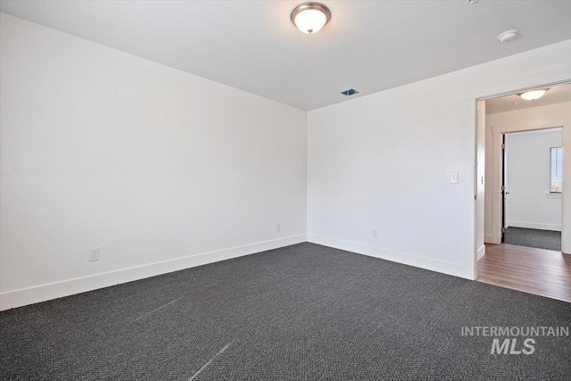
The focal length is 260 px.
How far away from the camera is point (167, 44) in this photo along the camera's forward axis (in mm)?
2654

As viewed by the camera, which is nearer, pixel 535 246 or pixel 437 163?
pixel 437 163

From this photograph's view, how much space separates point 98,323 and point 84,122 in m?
1.88

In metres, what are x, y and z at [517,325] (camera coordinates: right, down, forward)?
(1.80, 1.05, 2.05)

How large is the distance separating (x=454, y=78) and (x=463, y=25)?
1.04 meters

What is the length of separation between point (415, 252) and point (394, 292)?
1.11m

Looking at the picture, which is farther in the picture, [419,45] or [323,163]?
[323,163]

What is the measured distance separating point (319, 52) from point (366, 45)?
0.46m

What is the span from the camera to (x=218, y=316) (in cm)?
217

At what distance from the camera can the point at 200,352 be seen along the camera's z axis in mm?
1706

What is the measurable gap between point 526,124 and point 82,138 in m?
6.57

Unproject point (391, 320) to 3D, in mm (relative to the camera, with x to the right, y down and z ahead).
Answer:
(842, 1038, 2105)

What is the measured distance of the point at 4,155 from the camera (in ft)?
7.38

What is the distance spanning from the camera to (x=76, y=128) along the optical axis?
2.59 metres

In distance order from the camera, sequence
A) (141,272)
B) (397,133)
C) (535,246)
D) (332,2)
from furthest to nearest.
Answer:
1. (535,246)
2. (397,133)
3. (141,272)
4. (332,2)

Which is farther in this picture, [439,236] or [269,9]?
[439,236]

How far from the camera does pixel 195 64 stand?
122 inches

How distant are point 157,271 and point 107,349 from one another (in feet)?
4.74

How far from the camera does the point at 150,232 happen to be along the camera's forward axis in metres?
3.08

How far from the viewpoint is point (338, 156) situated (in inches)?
177

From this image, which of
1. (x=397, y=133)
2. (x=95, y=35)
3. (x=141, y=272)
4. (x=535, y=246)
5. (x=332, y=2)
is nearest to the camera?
(x=332, y=2)

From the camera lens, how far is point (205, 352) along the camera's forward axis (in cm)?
170

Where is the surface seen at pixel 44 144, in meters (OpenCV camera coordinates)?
(-2.21, -0.43, 2.42)
